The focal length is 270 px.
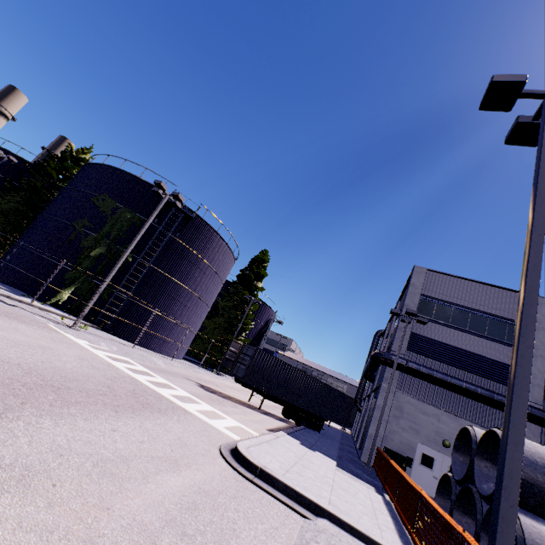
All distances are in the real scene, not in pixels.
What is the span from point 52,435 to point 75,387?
3.03m

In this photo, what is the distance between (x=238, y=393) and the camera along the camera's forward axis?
23.7 m

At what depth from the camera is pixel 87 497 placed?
3516 mm

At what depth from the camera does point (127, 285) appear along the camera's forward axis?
848 inches

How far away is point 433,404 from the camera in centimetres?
1833

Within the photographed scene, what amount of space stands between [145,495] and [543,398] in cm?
2350

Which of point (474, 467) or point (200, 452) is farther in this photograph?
point (474, 467)

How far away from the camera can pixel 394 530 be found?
22.9 feet

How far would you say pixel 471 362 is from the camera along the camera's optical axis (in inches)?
745

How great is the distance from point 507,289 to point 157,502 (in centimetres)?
2534

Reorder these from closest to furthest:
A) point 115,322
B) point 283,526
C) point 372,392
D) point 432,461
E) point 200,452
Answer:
point 283,526
point 200,452
point 432,461
point 115,322
point 372,392

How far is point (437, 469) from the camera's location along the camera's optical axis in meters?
16.9

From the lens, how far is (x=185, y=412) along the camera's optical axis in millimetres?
9719

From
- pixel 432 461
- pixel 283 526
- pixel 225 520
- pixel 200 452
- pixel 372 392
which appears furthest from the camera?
pixel 372 392

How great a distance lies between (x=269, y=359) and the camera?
19453 millimetres

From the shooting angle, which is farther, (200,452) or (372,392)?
(372,392)

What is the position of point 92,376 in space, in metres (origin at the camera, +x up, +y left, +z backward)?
(-3.32, 5.73, -8.66)

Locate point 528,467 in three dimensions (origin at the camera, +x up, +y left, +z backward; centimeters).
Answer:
(-507, -666, -709)

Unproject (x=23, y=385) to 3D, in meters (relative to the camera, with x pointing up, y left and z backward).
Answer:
(-2.40, 5.29, -5.79)

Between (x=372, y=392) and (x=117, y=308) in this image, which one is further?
(x=372, y=392)

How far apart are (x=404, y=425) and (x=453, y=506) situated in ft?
31.0

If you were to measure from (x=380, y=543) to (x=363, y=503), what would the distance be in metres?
2.57

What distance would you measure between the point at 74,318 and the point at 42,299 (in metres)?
3.50
